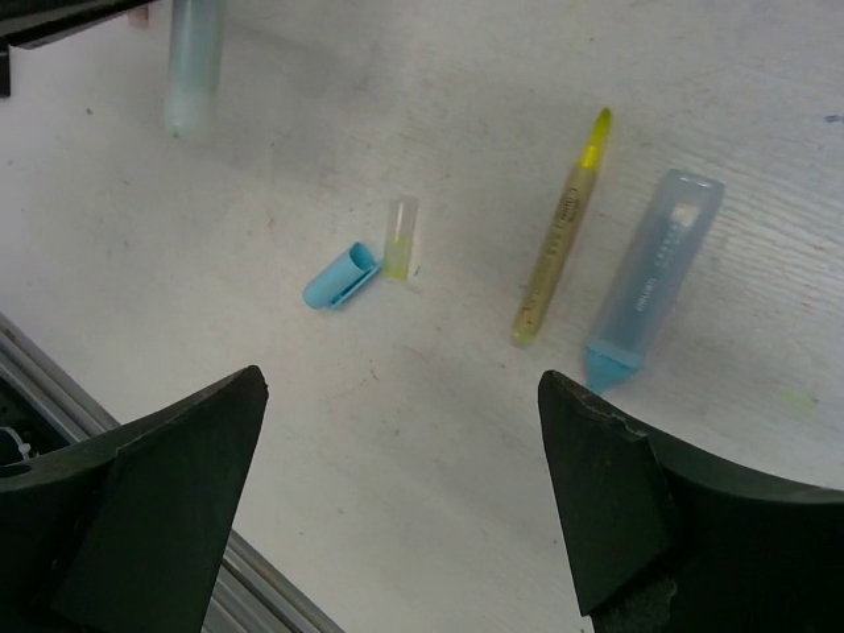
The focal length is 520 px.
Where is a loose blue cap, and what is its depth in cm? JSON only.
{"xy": [339, 278], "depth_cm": 26.5}
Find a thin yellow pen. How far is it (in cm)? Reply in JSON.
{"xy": [561, 231], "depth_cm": 22.1}
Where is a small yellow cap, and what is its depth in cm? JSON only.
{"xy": [400, 239], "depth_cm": 26.6}
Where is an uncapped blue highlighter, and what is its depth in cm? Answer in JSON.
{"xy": [653, 277], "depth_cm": 20.2}
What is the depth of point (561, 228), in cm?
22.1
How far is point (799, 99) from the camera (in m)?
0.187
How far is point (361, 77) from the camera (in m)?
0.272
